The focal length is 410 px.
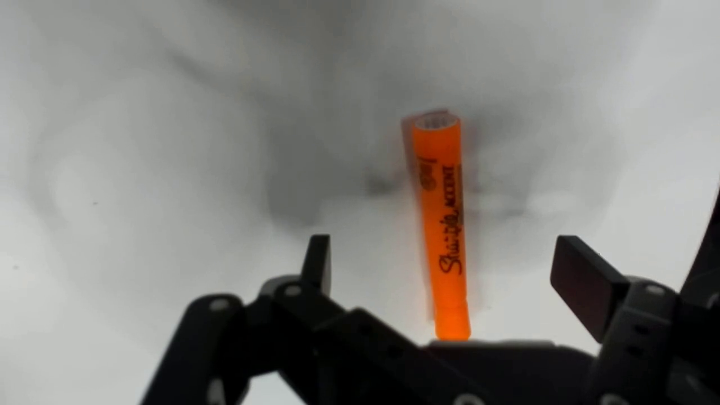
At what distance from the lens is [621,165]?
17.8cm

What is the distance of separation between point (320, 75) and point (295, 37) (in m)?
0.01

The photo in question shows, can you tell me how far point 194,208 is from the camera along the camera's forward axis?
0.568 feet

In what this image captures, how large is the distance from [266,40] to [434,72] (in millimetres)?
61

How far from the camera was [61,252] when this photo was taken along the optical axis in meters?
0.18

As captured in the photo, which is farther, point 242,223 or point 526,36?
point 242,223

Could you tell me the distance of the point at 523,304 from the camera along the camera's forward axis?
8.44 inches

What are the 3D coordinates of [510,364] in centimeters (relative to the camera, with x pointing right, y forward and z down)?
(3.2, 9.0, 3.5)

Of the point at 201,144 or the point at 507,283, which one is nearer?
the point at 201,144

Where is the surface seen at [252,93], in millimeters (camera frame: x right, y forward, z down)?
(-40, 151, -41)

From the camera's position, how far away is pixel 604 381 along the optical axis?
0.07 metres

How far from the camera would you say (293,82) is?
0.493ft

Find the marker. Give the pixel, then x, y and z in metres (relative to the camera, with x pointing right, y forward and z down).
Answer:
(442, 214), at (0.032, 0.165, 0.004)

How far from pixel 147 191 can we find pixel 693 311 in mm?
190

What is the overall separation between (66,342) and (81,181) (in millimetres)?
96

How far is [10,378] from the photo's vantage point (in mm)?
216

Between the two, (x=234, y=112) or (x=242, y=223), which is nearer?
(x=234, y=112)

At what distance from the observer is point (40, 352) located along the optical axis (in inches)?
8.19
